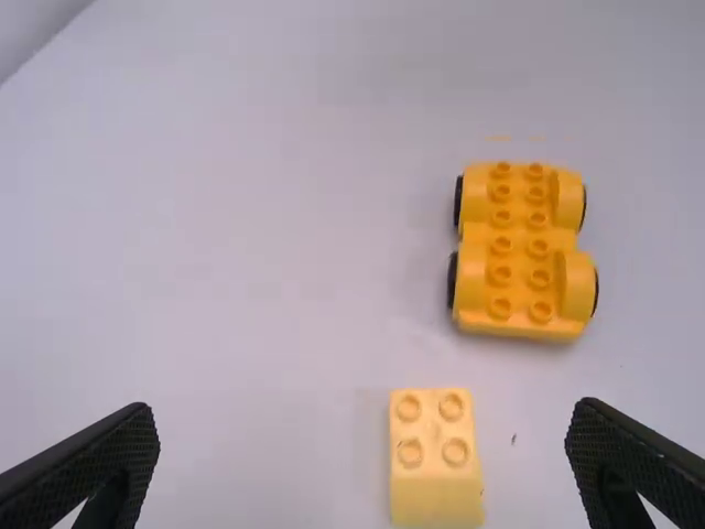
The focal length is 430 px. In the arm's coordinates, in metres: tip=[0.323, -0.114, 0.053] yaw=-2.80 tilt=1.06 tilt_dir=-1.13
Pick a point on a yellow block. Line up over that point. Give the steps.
Yellow block: at (436, 489)
Going straight down, the gripper lands at: (399, 475)
Offset right in the image ≈ 0.012 m
Offset up in the image ≈ -0.004 m
Image right, in the arm's axes = (cos(yaw), sin(yaw)) = (cos(-2.80), sin(-2.80)) = (-0.942, -0.335)
Image up, in the arm's axes = (-sin(yaw), cos(yaw)) = (0.335, -0.942)
Move = offset right × image right + offset up × image up = 0.012 × (-0.942, -0.335) + (-0.004) × (0.335, -0.942) = (-0.013, 0.000) m
New position = tip + move = (0.323, -0.114) + (-0.013, 0.000) = (0.310, -0.114) m
Length of the move = √((-0.013)² + 0.000²) = 0.013 m
Lined up already (within 0.02 m)? 0.013 < 0.02, so yes
